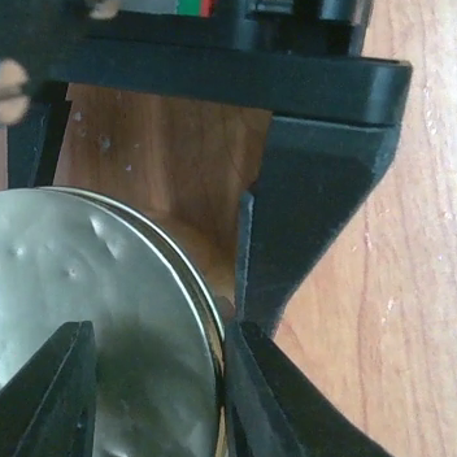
Q: Determine how far the end effector tips are from the round metal lid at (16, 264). Give it in meters.
A: 0.035
